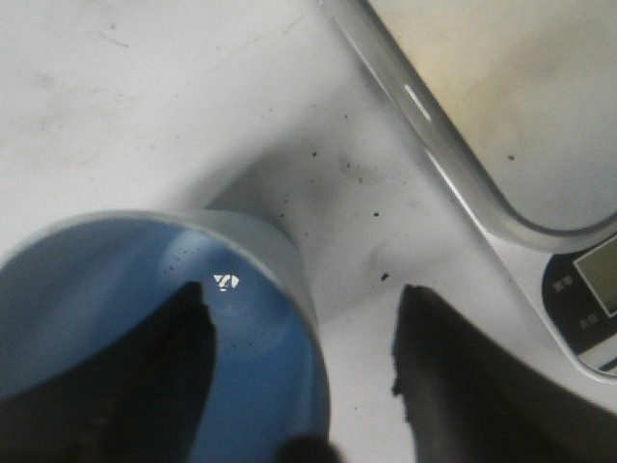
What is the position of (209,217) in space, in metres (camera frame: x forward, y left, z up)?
(0.159, 0.034, -0.002)

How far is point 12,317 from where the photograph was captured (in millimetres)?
119

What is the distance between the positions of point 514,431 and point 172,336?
0.202 feet

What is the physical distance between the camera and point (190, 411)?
10.2 cm

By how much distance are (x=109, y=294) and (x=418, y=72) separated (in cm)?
11.3

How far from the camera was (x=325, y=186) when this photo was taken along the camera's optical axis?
6.52 inches

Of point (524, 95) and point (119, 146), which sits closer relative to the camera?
point (524, 95)

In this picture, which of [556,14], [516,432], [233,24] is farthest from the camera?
[233,24]

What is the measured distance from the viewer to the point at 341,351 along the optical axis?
172mm

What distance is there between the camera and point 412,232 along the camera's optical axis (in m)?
0.17

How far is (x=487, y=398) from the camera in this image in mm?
76

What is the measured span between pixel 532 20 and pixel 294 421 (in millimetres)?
126

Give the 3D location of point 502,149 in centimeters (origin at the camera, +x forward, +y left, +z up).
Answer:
(12.4, -5.1, 1.6)

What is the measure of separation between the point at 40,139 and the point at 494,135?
153 millimetres

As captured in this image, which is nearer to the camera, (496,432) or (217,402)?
(496,432)

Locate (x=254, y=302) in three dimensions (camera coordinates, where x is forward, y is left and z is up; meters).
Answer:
(0.170, 0.020, -0.033)

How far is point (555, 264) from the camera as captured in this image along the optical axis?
0.14m

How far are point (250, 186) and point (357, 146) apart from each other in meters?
0.04

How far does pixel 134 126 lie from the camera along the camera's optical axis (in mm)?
169

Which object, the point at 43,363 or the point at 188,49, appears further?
the point at 188,49

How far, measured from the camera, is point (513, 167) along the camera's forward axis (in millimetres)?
125

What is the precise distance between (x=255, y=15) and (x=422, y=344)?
0.12 metres

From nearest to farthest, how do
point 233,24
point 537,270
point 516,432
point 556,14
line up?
point 516,432, point 556,14, point 537,270, point 233,24
